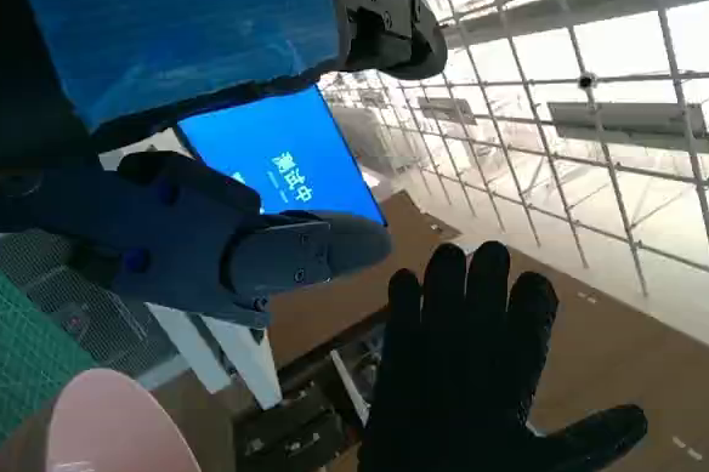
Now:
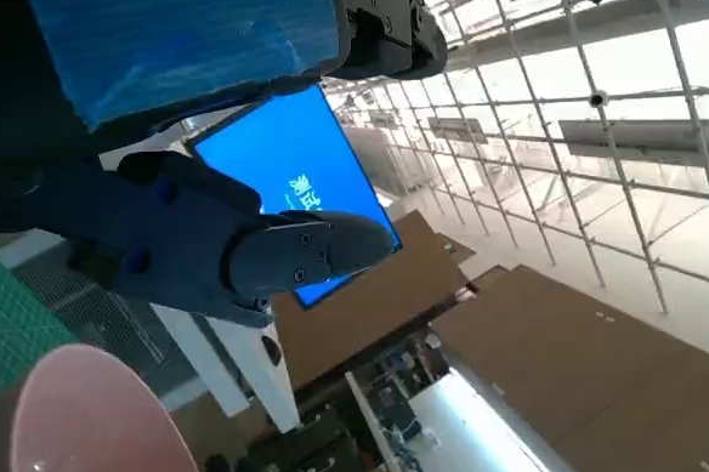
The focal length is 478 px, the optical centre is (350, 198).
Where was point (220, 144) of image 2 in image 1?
[205, 125]
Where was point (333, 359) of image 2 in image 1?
[318, 338]
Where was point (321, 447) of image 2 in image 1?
[305, 422]
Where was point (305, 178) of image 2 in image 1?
[289, 156]
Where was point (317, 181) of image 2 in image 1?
[302, 160]
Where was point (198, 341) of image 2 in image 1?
[180, 319]
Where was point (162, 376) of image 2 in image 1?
[144, 354]
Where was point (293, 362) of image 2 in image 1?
[275, 339]
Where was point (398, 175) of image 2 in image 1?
[387, 155]
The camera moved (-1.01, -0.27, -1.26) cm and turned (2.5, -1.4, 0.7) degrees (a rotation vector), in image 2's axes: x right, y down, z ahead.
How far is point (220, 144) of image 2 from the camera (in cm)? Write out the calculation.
In image 1: (205, 125)
Lens distortion: small
Corrected for the turn = (205, 125) rotated by (-2.5, 1.4, -0.7) degrees = (218, 148)
Parallax in y = 148 − 144 = 4 px, too small to triangulate
Estimated depth ≈ 115.5 cm
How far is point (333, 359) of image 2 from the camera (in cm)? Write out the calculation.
In image 1: (318, 338)
Lens distortion: small
Corrected for the turn = (318, 338) rotated by (-2.5, 1.4, -0.7) degrees = (331, 361)
Parallax in x = 331 − 333 = -2 px, too small to triangulate
Estimated depth ≈ 348.6 cm
